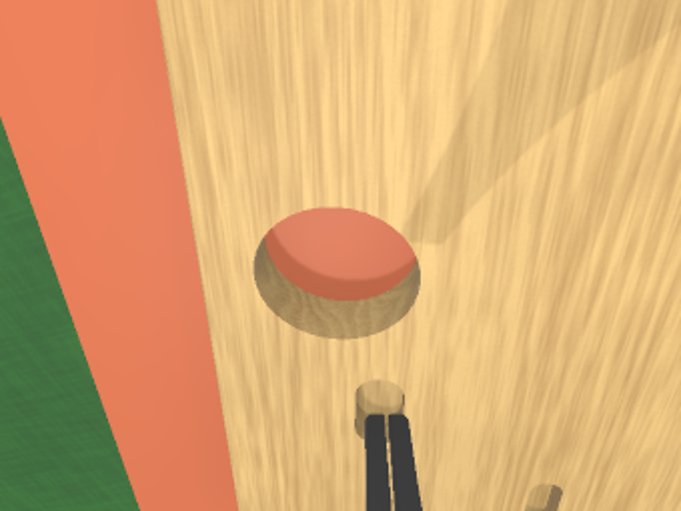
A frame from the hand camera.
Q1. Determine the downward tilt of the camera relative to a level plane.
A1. about 53°

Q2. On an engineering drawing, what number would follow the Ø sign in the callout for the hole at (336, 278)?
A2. about 4.5 cm

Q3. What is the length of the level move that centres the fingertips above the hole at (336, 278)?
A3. about 1.7 cm

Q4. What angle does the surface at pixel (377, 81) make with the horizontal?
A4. about 0°

